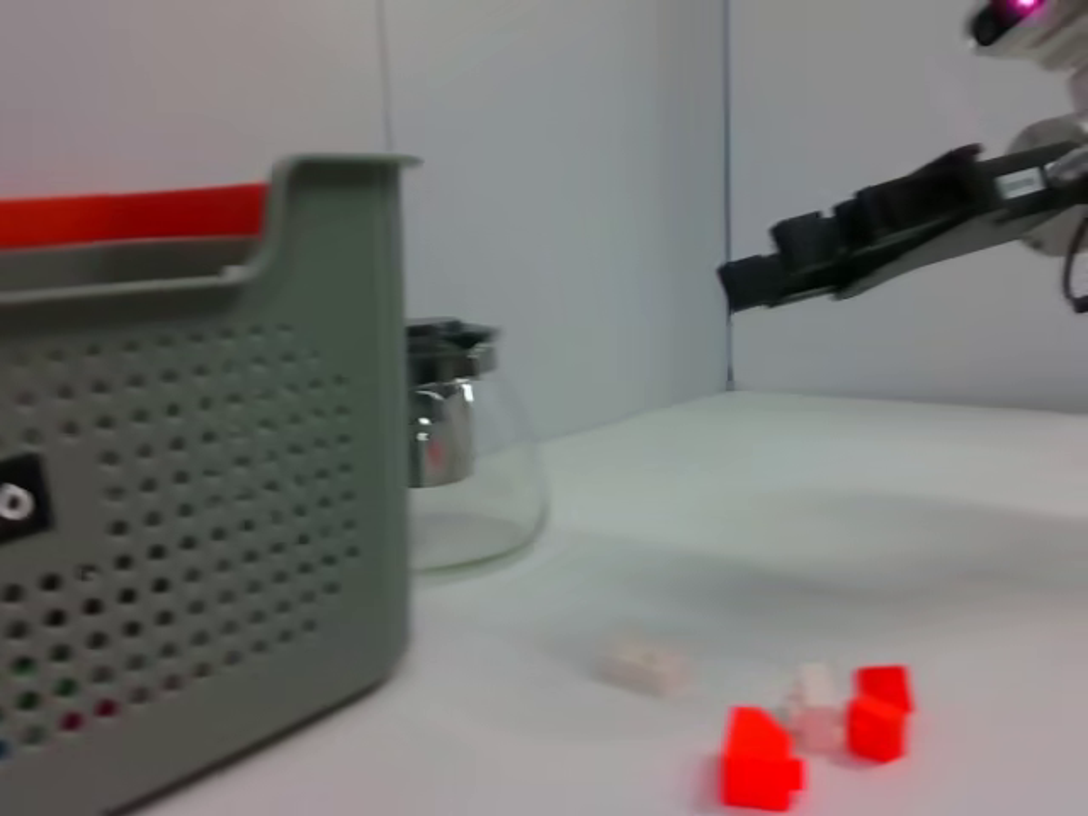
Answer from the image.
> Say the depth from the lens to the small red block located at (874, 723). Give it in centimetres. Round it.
32 centimetres
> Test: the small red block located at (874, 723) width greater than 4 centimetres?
no
